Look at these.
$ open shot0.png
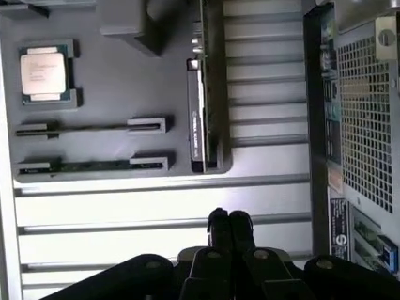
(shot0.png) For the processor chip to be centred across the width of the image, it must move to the right.
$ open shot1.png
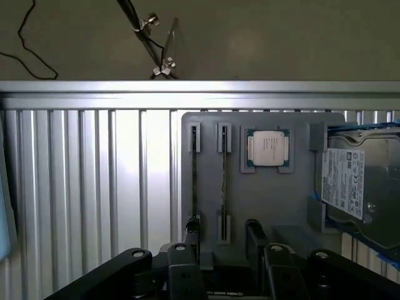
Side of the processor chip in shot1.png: right.
